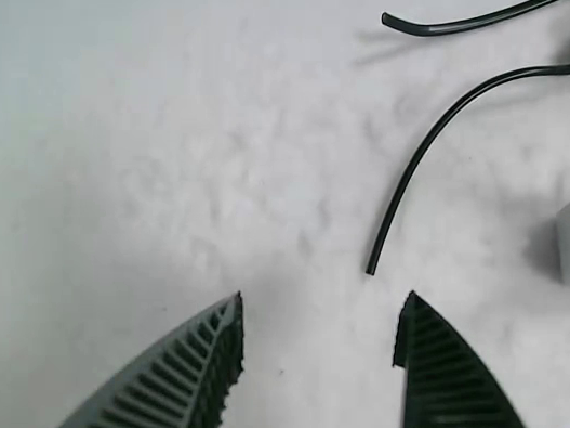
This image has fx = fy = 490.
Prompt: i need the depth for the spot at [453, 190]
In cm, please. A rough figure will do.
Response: 17 cm

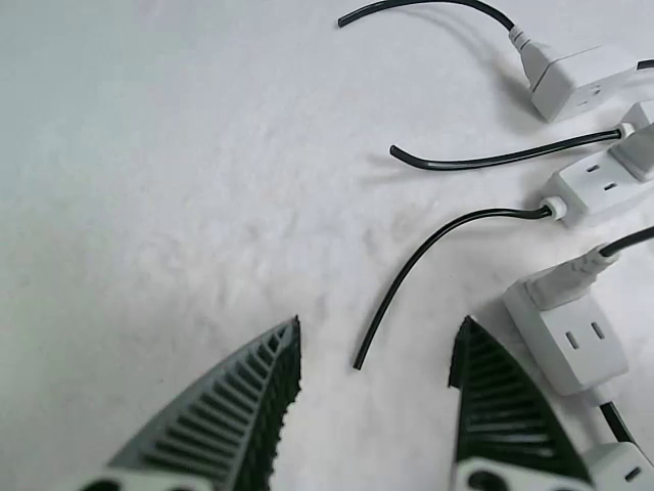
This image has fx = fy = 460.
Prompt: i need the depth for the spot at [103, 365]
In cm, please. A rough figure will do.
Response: 18 cm

